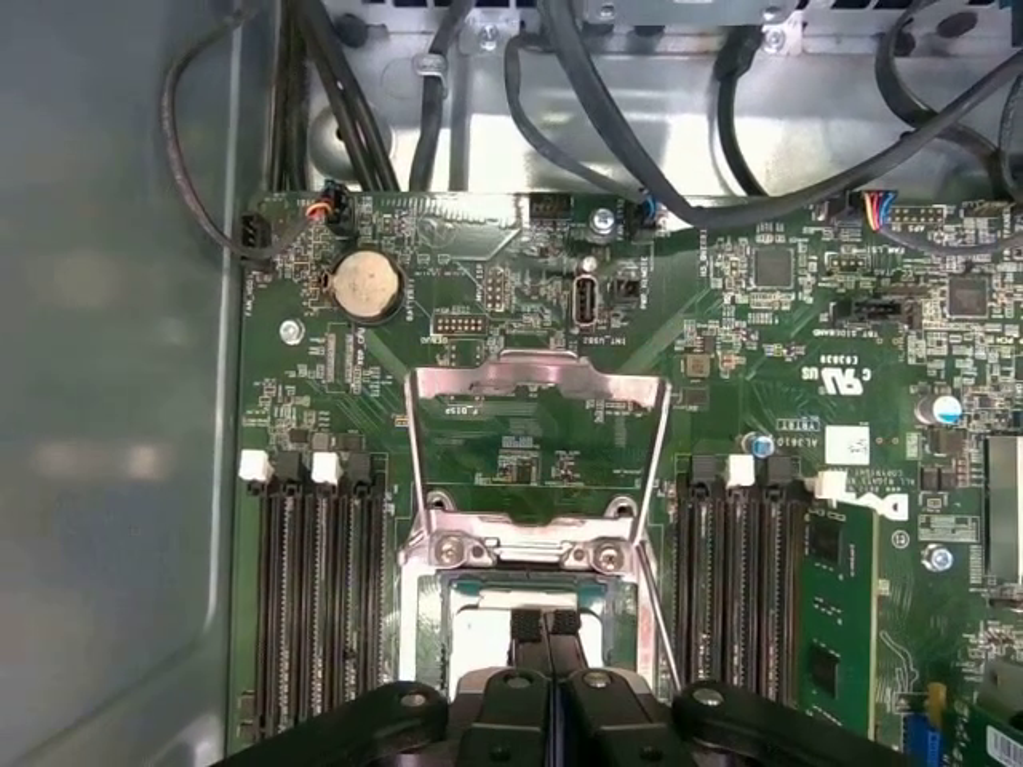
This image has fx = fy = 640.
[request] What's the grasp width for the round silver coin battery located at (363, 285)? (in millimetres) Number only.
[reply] 21
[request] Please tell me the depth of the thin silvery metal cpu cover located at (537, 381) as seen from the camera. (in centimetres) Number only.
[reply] 19.0
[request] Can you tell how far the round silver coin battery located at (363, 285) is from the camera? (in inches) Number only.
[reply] 7.4
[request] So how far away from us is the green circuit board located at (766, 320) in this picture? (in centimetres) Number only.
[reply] 19.1
